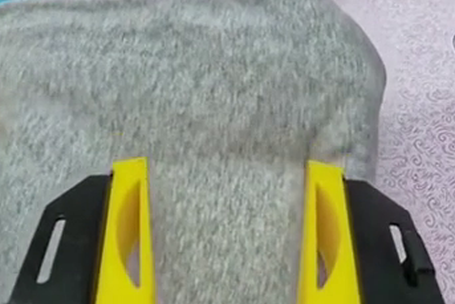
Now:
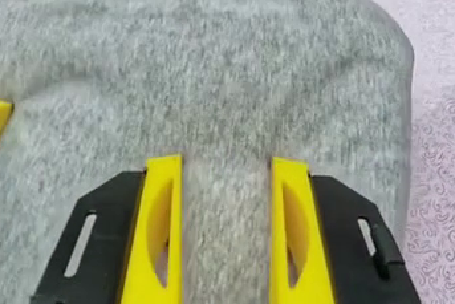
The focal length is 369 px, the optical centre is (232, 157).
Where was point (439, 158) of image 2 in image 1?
[429, 189]
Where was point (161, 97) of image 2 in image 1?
moved
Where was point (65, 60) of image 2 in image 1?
moved
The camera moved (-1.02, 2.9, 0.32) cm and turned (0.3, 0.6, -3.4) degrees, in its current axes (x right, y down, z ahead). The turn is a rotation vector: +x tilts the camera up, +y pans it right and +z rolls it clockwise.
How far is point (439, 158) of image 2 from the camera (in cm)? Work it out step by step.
In image 1: (429, 189)
Lens distortion: too large to triangulate
Depth ≈ 22.1 cm
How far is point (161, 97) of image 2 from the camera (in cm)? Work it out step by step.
In image 1: it moved, so can't triangulate
Depth ≈ 20.0 cm
